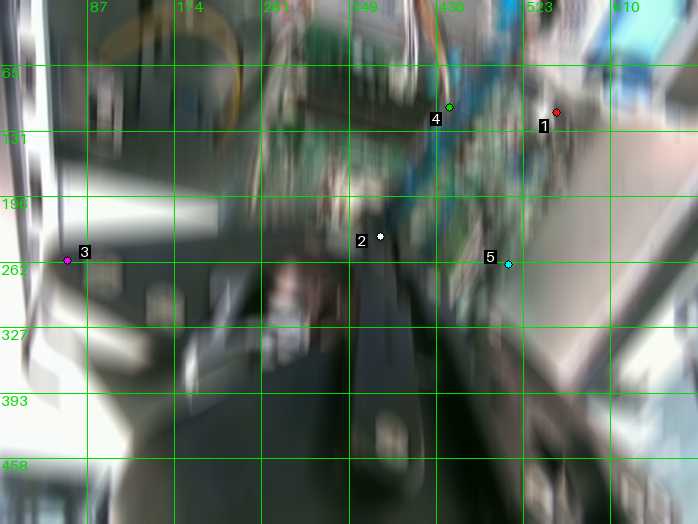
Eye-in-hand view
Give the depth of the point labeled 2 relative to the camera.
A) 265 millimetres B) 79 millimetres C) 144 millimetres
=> C) 144 millimetres
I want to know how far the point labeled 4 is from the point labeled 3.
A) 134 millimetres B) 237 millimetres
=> A) 134 millimetres
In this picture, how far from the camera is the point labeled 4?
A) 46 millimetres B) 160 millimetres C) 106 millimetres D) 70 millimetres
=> B) 160 millimetres
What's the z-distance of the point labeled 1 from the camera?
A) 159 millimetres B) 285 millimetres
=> B) 285 millimetres
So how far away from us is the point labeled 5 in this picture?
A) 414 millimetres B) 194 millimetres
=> A) 414 millimetres
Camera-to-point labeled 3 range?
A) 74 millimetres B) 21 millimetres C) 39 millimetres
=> A) 74 millimetres
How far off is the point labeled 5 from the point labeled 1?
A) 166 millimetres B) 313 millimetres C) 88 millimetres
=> A) 166 millimetres
